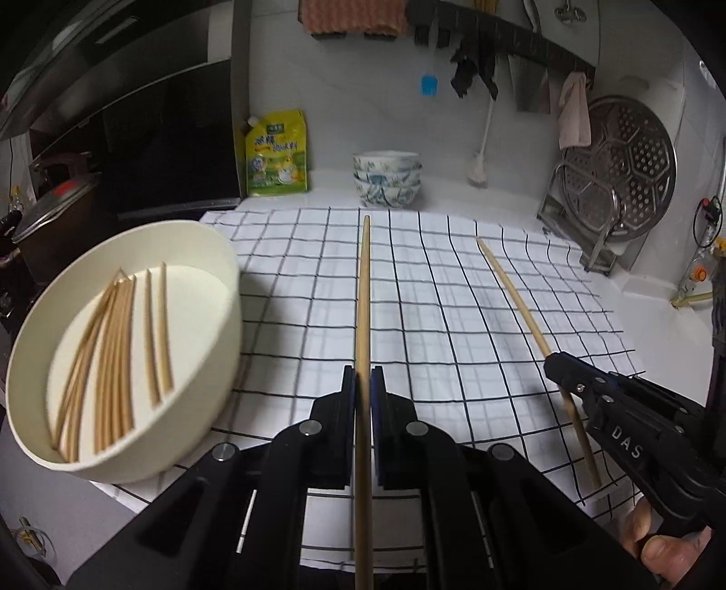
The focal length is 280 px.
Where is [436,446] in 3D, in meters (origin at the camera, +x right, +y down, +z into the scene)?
(0.021, 0.040, 0.069)

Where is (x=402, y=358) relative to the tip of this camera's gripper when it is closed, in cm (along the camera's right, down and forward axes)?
(3.6, 1.4, 11.4)

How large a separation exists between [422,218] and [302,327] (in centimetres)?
26.6

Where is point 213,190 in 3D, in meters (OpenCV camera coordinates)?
(-0.297, -0.226, 0.463)

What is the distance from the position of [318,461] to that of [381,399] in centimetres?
3.5

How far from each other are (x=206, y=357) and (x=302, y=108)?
0.505m

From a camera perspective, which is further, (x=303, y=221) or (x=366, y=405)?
(x=303, y=221)

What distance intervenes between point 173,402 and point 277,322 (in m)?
0.156

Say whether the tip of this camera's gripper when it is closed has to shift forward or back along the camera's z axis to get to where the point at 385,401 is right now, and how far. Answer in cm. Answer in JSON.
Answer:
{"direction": "back", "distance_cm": 3.6}

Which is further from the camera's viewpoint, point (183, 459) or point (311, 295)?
point (311, 295)

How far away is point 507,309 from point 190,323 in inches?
13.56

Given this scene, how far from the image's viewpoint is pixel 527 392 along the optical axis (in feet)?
0.720

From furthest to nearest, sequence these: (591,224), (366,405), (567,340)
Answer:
1. (591,224)
2. (567,340)
3. (366,405)

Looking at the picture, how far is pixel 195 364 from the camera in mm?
130

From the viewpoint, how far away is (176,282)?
0.262 meters

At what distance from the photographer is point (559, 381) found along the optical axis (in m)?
0.143

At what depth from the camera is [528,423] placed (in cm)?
19.5

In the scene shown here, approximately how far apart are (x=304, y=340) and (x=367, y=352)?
0.421 ft

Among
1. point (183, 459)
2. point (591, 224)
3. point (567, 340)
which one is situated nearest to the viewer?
point (183, 459)

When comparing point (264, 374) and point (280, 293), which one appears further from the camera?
point (280, 293)

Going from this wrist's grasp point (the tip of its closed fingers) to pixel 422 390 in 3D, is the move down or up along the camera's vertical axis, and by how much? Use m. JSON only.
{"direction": "down", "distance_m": 0.037}

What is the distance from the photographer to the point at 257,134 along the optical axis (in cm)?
44.5

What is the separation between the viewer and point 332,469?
65 millimetres

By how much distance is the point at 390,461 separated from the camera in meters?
0.069

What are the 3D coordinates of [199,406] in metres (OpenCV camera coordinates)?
(-0.100, 0.063, 0.141)

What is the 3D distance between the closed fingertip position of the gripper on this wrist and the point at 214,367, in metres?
0.093

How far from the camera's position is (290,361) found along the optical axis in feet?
0.763
